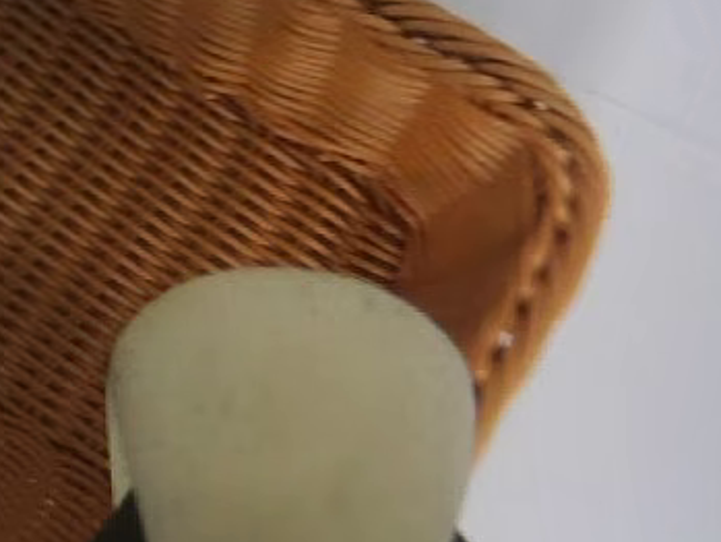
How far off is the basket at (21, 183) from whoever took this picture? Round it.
31 cm

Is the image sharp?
No, it's rather soft and blurry.

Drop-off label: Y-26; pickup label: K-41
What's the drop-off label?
Y-26

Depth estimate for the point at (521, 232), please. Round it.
26 cm

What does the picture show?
A close view of the corner of an empty-looking brown woven basket on a pale surface, with a pale greenish gripper finger in front of it.

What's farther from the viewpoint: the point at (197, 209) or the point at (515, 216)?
The point at (197, 209)

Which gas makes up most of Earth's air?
Nitrogen

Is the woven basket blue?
No, it's brown.

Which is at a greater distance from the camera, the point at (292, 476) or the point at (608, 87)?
The point at (608, 87)

